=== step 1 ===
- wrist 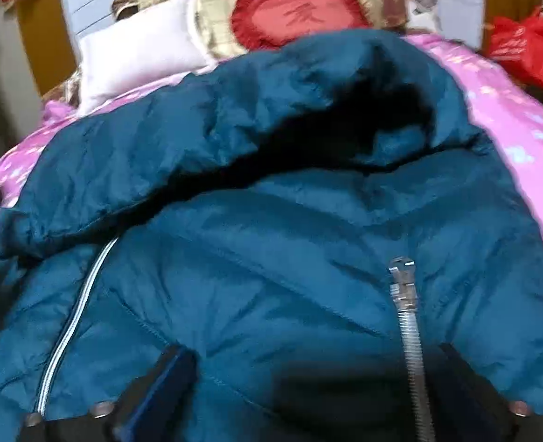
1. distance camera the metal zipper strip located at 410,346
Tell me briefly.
3.7 inches from the camera.
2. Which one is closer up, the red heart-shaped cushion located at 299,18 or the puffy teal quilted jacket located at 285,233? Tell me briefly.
I'd say the puffy teal quilted jacket.
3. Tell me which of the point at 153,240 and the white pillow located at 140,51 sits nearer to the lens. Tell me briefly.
The point at 153,240 sits closer.
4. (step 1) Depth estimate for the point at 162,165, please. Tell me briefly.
I'd say 5.8 inches.
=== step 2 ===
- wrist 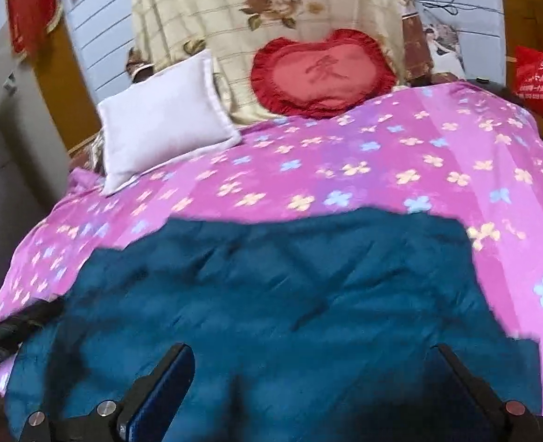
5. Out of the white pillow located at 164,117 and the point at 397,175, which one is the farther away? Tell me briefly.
It's the white pillow located at 164,117.
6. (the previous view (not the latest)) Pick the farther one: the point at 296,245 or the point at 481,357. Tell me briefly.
Farther: the point at 296,245
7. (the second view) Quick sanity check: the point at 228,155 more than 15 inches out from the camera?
Yes
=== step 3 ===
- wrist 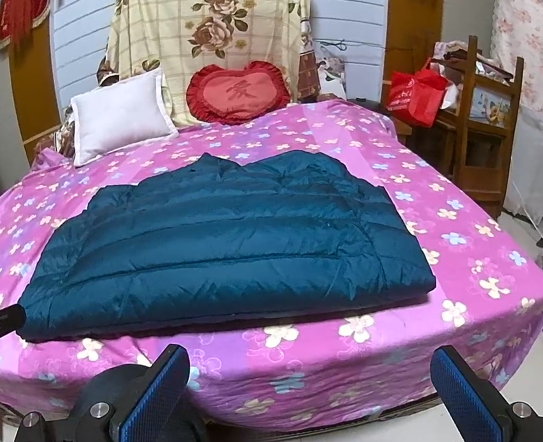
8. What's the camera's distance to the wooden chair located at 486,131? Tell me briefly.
Maybe 40.2 inches.
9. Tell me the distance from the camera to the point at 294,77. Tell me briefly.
Close to 46.1 inches.
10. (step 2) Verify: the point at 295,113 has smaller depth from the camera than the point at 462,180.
No
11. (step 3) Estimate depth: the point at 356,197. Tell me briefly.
I'd say 15.3 inches.
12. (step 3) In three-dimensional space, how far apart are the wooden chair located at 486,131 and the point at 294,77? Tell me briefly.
Best guess: 35.7 inches.
